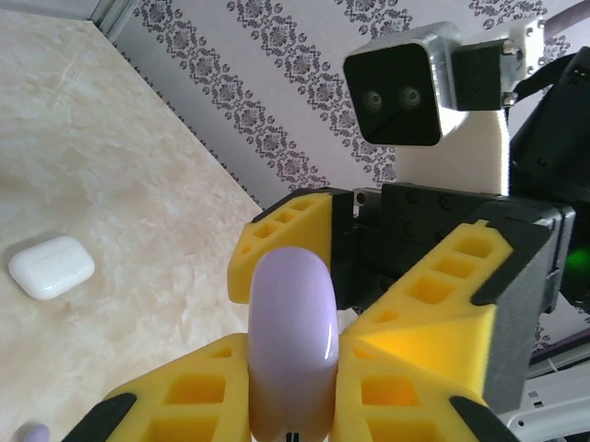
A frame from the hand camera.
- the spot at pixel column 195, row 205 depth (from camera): 51.0 cm
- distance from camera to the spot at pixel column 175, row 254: 42.6 cm
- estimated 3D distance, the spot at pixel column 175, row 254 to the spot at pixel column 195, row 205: 10.5 cm
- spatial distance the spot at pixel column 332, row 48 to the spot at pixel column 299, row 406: 61.1 cm
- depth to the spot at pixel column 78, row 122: 43.3 cm
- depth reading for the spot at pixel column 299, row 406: 7.1 cm
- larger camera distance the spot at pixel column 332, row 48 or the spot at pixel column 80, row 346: the spot at pixel column 332, row 48
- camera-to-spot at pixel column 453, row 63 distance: 13.1 cm
